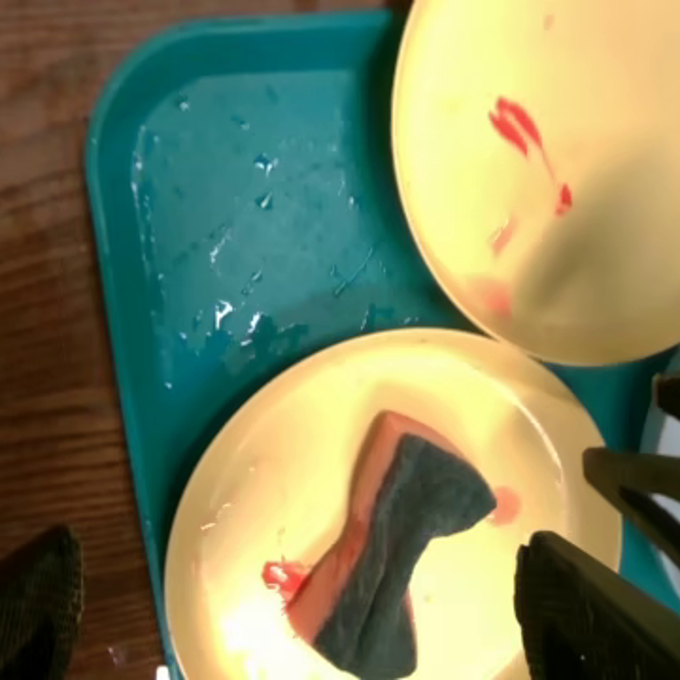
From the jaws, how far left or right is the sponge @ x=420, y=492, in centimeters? right by 4.3 cm
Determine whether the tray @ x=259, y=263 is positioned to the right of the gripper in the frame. no
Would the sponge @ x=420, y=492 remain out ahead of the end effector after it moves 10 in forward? no
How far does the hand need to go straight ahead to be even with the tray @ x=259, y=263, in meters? 0.151 m
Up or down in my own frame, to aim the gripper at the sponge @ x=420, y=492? down
